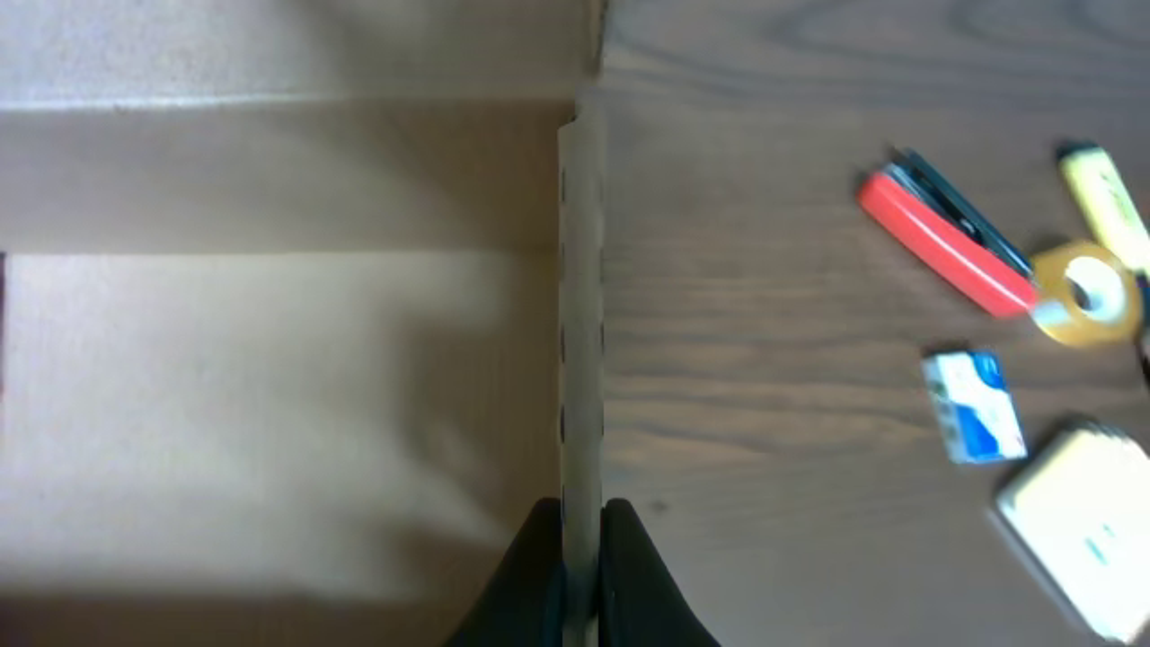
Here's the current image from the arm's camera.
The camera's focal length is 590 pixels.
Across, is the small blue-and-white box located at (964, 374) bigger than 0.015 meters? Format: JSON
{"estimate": true}
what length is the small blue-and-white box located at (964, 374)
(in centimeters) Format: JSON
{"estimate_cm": 5.4}
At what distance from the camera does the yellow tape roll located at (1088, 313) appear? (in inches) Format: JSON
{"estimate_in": 12.1}
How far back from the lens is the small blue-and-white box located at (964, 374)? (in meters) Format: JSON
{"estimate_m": 0.289}
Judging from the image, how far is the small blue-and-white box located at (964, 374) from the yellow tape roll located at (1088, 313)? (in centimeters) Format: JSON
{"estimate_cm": 8.7}
